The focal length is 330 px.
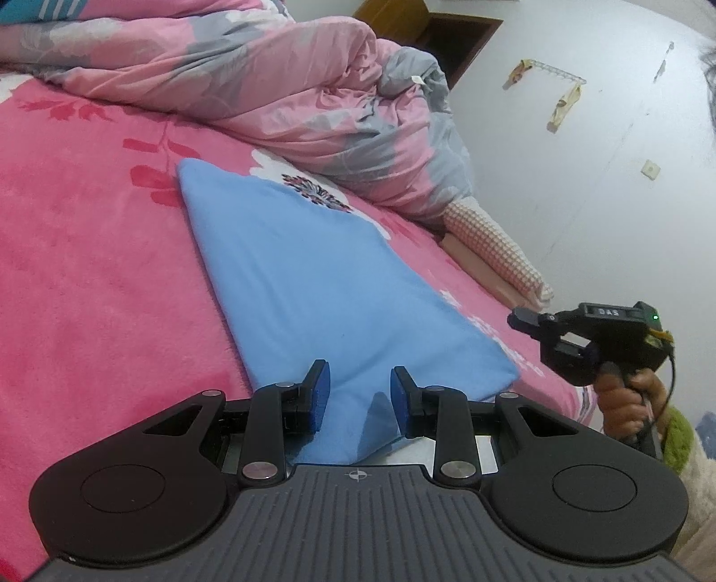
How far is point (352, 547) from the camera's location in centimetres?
4.2

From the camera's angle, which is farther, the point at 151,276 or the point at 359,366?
the point at 359,366

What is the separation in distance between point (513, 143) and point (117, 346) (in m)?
1.981

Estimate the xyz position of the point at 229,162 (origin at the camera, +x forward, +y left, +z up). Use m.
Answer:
(0.394, 0.169, 0.176)

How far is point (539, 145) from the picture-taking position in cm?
149.4

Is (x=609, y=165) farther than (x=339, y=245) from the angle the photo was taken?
Yes

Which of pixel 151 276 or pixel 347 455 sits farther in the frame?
pixel 151 276

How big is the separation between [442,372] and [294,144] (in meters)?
0.464

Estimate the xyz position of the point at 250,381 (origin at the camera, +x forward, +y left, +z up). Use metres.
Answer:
(0.132, 0.045, -0.035)

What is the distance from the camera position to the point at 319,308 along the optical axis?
0.201 meters

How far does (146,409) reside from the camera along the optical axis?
9.4cm

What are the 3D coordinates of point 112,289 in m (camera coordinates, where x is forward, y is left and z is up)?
(0.121, 0.110, 0.003)

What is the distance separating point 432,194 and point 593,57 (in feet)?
5.810

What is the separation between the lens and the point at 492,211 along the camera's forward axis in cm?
164.6

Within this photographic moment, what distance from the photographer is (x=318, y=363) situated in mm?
133

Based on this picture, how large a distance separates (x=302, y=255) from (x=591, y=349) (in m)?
0.291

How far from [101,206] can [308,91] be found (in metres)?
0.511

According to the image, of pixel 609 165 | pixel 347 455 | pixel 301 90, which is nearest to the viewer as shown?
pixel 347 455

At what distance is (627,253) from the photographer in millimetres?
1160

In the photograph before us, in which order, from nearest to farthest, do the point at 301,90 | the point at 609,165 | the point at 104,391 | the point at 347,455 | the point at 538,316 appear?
1. the point at 104,391
2. the point at 347,455
3. the point at 538,316
4. the point at 301,90
5. the point at 609,165

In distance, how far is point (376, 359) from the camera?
0.625ft

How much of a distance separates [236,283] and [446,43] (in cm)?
282.7

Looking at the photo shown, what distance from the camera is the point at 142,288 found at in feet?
0.443
